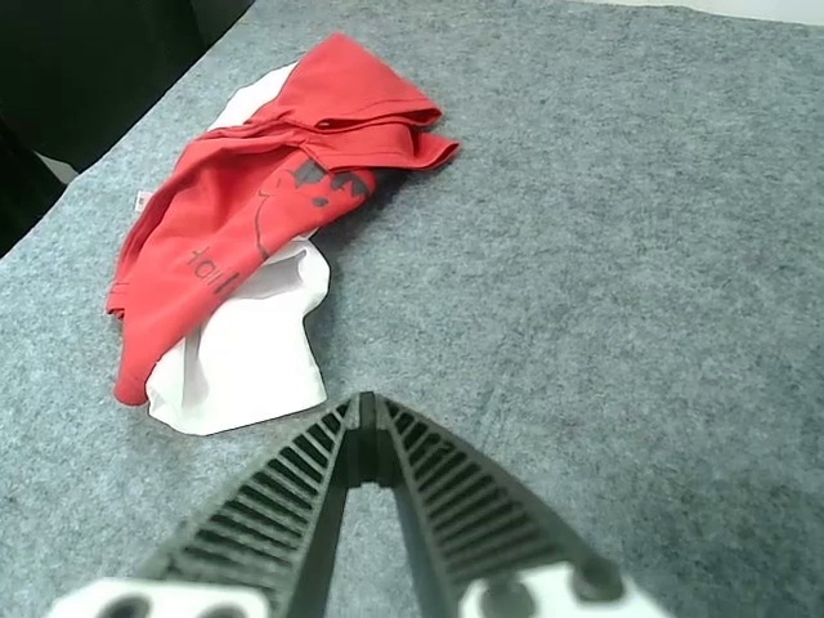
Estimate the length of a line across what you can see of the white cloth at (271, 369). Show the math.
Actual size ≈ 7.7 cm
Edges: (217, 310), (306, 408)
Apparent size = sqrt((306 - 217)^2 + (408 - 310)^2) = 132 px
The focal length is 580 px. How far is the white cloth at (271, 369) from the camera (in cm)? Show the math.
Distance from the camera = focal length * actual size / apparent size = 580 * 7.7 / 132 = 33.8 cm
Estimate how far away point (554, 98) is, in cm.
42.0
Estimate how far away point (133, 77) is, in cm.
61.1
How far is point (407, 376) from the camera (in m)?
0.32
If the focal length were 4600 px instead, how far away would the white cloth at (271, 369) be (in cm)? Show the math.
Distance from the camera = focal length * actual size / apparent size = 4600 * 7.7 / 132 = 268.3 cm
